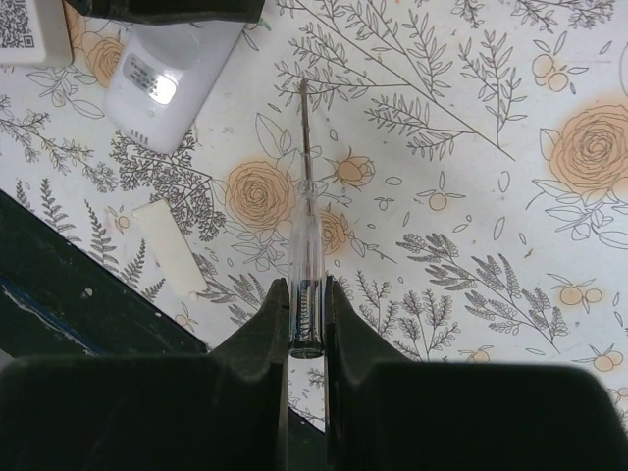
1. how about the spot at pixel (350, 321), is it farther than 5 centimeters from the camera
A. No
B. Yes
B
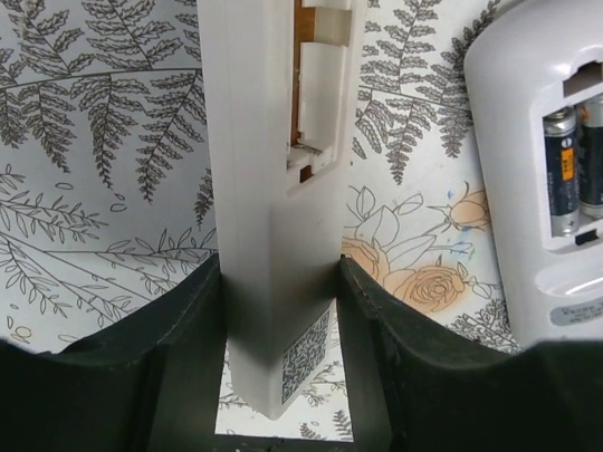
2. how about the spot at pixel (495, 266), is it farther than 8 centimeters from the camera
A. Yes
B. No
A
